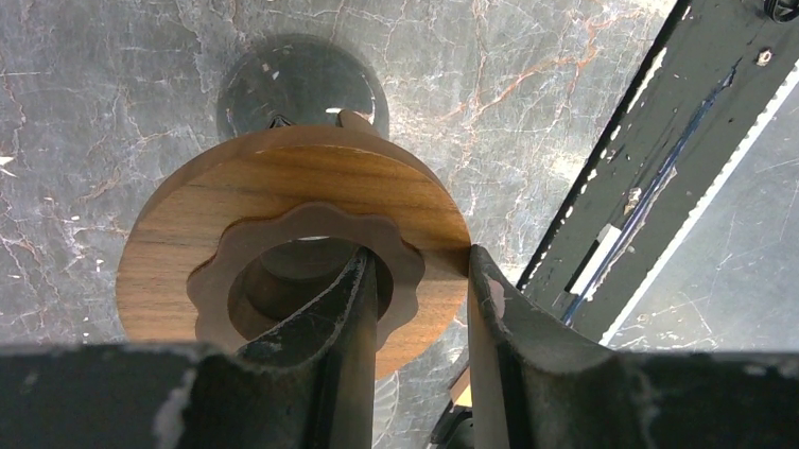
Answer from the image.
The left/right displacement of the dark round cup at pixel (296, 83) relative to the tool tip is 0.069 m to the left.
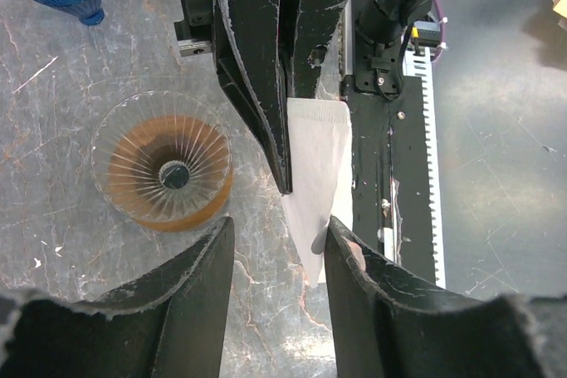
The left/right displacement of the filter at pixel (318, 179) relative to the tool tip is 0.018 m to the right.
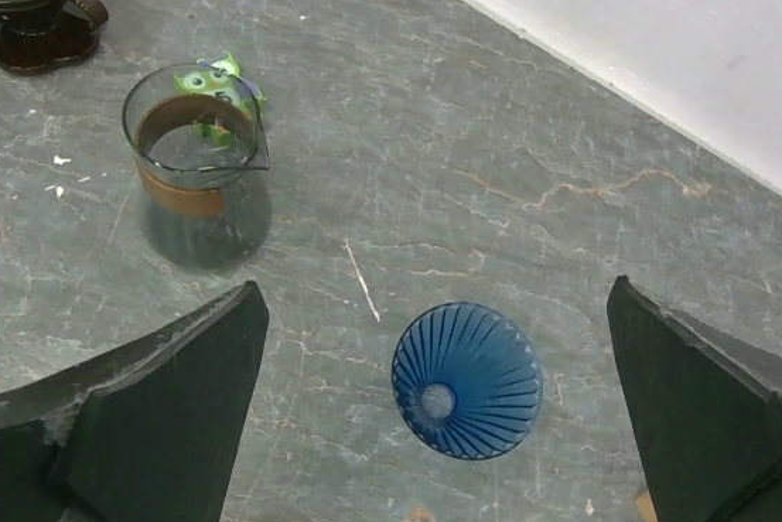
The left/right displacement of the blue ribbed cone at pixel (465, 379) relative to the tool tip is 0.018 m to the right.
